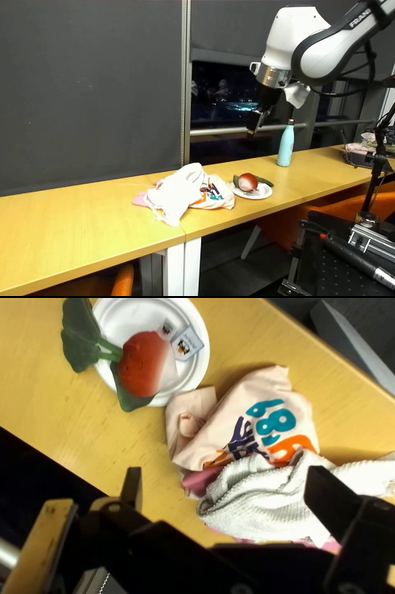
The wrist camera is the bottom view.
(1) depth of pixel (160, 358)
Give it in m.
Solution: Close to 0.40 m.
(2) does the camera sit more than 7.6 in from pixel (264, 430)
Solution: yes
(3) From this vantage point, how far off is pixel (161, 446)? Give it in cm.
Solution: Around 52 cm.
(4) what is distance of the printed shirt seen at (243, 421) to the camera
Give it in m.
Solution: Roughly 0.43 m from the viewpoint.
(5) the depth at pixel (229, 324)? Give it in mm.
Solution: It's roughly 388 mm from the lens.
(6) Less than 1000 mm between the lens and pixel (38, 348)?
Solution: yes
